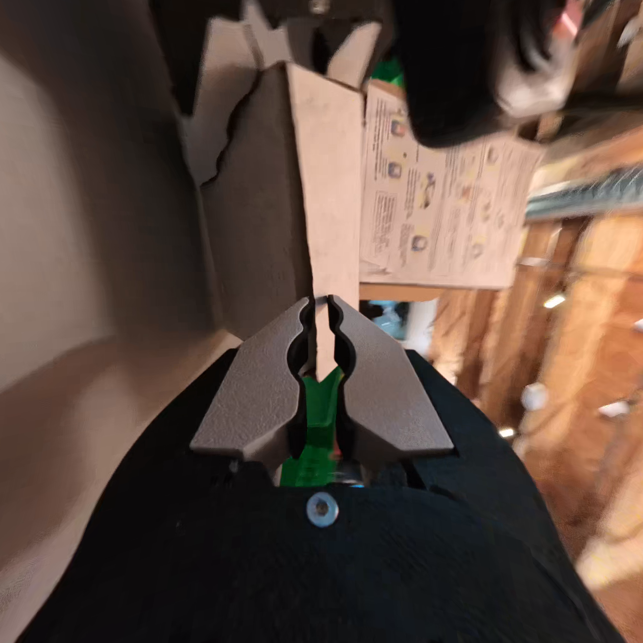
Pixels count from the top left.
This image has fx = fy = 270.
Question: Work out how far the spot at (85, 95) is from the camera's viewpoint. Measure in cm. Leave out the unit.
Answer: 11.3

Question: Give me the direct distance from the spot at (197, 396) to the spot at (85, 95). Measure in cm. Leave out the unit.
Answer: 13.8

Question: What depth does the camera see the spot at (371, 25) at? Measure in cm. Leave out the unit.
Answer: 12.5

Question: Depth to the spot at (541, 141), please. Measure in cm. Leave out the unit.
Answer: 359.9

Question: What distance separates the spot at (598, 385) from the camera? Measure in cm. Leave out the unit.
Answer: 287.0

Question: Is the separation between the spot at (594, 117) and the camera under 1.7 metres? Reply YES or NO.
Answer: NO.

